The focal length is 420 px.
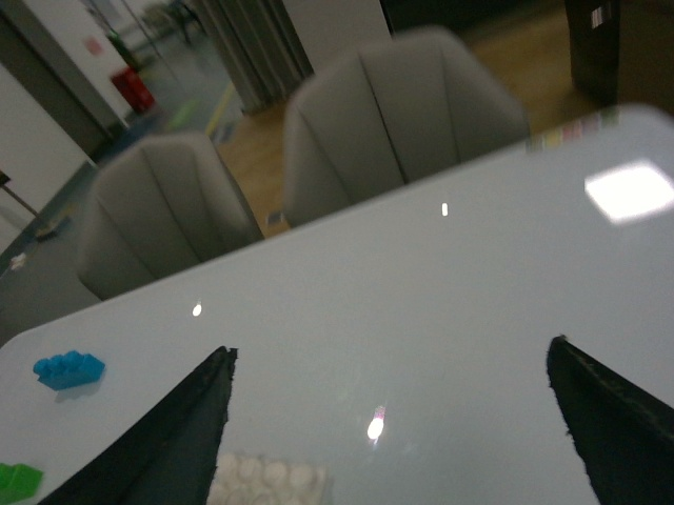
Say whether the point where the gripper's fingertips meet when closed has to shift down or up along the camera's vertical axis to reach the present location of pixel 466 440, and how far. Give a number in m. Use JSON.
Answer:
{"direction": "down", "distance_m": 0.149}

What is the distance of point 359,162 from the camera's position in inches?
32.32

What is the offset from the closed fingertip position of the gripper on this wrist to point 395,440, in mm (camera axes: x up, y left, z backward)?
(-160, -50, -315)

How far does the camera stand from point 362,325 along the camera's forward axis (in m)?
0.540

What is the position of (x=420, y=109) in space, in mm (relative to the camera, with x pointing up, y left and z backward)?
(276, -155, -780)

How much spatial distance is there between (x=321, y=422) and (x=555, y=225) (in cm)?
37.5

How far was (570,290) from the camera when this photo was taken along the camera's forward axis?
1.504 ft

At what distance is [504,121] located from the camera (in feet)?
2.359

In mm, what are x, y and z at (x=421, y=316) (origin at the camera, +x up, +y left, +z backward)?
(-72, -103, -513)

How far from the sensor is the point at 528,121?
717mm

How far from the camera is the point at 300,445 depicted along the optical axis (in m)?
0.450

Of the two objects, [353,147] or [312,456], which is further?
[353,147]

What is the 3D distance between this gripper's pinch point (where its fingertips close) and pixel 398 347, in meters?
0.407

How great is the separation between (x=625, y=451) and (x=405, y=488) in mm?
353

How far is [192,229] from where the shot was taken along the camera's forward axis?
91.0 cm

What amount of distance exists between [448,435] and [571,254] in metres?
0.259

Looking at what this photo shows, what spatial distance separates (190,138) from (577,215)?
2.359ft

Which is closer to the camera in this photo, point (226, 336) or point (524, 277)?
point (524, 277)

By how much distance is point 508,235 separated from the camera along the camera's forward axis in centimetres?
54.9

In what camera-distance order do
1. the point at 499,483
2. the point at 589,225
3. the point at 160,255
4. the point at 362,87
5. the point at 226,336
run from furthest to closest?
the point at 160,255, the point at 362,87, the point at 226,336, the point at 589,225, the point at 499,483

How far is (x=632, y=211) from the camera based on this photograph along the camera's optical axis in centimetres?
49.7

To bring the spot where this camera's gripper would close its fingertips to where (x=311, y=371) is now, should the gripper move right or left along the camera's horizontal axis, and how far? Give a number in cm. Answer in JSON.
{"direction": "left", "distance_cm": 4.0}

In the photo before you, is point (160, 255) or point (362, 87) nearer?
point (362, 87)

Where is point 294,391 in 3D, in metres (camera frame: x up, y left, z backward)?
(-0.162, 0.052, -0.506)

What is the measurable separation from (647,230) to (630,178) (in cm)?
9.8

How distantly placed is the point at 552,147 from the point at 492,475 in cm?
48.9

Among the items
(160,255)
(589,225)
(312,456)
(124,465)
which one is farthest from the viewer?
(160,255)
